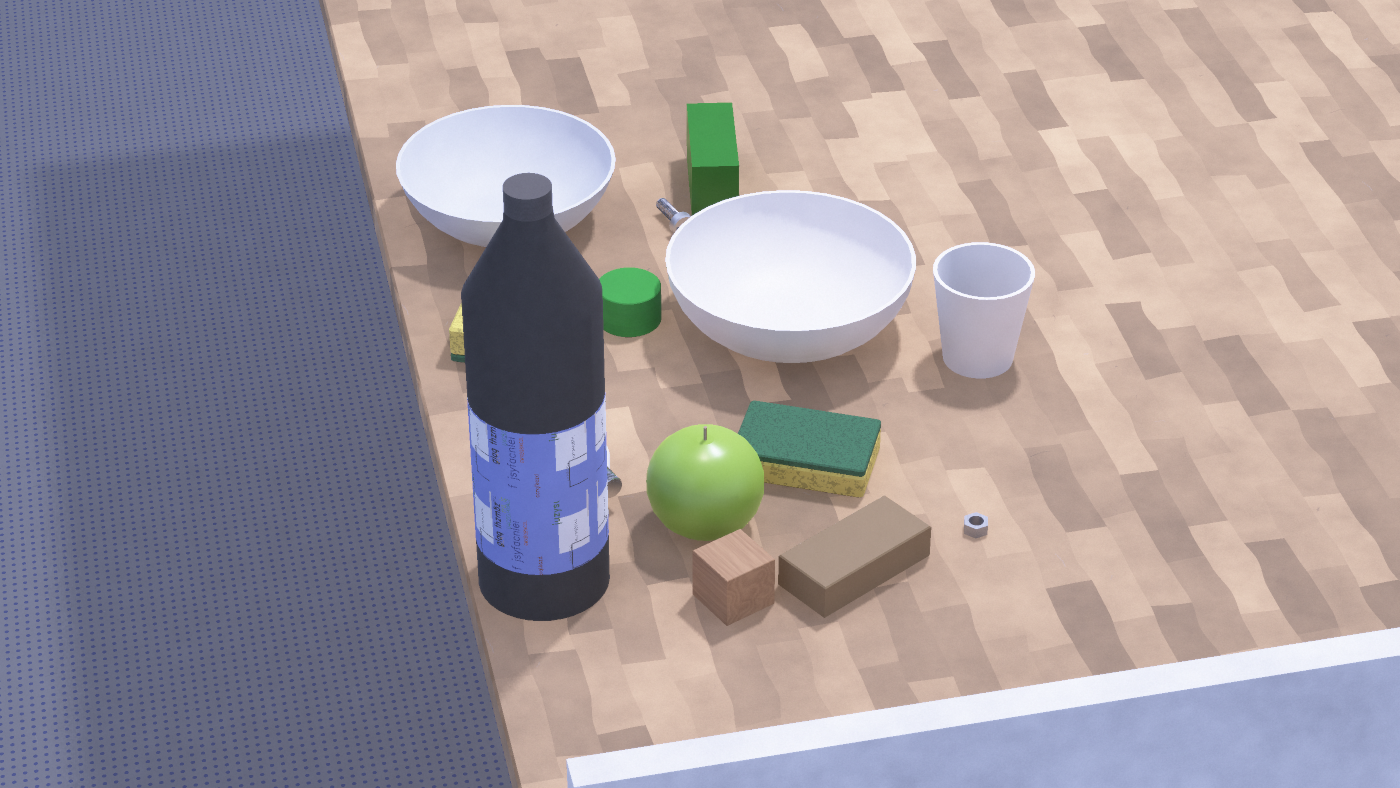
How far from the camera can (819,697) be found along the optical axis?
6.007 feet

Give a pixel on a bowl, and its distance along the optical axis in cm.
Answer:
(494,149), 231.2 cm

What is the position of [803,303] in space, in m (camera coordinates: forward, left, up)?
(2.175, -0.078, 0.068)

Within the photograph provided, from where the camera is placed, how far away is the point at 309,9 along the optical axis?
396.2 cm

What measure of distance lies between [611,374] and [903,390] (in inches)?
8.43

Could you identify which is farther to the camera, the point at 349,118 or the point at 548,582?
the point at 349,118

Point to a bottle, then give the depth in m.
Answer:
(536,413), 1.787 m

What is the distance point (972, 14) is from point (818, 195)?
1.382 feet

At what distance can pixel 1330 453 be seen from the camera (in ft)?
6.670

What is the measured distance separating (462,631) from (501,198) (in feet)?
2.481

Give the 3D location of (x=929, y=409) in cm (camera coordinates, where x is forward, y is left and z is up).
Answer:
(207.5, -16.6, -1.1)

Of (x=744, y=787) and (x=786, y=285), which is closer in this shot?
(x=744, y=787)

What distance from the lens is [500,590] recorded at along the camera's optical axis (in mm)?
1886

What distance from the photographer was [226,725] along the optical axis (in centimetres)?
281.8

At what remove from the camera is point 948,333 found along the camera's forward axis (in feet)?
6.856

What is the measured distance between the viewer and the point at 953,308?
2067 millimetres

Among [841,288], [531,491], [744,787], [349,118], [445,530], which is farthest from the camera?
[445,530]

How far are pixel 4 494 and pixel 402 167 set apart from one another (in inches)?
41.28

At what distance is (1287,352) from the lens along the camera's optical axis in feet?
6.990
